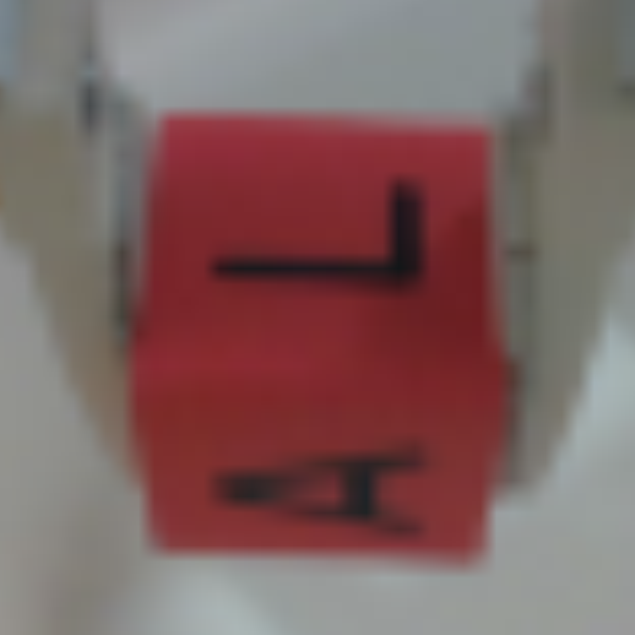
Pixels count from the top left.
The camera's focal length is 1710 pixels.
distance camera to the spot at pixel (x=578, y=529) (centimetres): 38.3
the spot at pixel (x=8, y=268) depth from viewpoint (centimetres): 39.5
the spot at pixel (x=610, y=480) distance from viewpoint (centimetres): 39.2
the spot at pixel (x=203, y=73) depth (centimetres): 42.8
